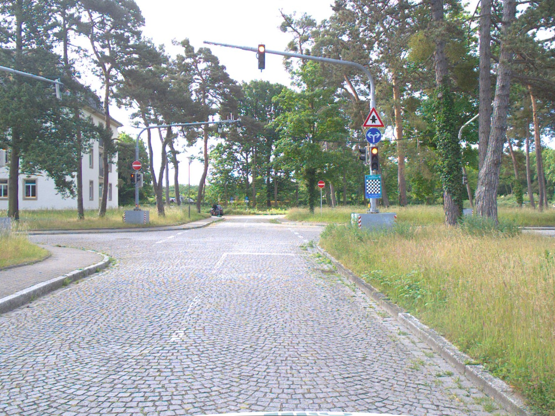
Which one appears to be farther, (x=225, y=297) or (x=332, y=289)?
(x=332, y=289)

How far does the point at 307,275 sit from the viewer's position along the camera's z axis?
12.3m

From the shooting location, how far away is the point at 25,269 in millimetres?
12747

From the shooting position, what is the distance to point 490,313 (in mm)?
5919

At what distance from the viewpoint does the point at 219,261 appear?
14873 mm

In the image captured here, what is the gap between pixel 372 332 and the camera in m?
7.04

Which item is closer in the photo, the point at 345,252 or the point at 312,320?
the point at 312,320

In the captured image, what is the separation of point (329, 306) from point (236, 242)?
45.2 feet

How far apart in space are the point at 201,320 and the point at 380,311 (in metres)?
2.92

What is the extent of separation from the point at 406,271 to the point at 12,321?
6.23 meters

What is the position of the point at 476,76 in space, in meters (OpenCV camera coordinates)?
(8.75, -5.49, 24.52)

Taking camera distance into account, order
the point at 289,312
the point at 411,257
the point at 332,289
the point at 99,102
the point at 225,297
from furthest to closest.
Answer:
the point at 99,102 > the point at 332,289 > the point at 411,257 > the point at 225,297 > the point at 289,312

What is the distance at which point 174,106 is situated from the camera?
42710 mm

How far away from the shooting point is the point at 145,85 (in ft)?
134

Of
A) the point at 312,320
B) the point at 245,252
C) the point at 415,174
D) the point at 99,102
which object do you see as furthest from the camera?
the point at 415,174

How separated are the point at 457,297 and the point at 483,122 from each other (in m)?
15.6

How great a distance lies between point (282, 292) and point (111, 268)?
21.2 ft

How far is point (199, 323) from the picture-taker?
284 inches

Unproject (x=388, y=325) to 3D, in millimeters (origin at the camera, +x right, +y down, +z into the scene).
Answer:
(1525, 1533, 7683)

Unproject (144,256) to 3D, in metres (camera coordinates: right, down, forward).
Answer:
(-4.21, 1.45, 17.67)

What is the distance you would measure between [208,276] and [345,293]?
3087mm

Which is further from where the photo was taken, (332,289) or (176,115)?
(176,115)

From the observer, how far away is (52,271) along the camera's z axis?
1235 centimetres
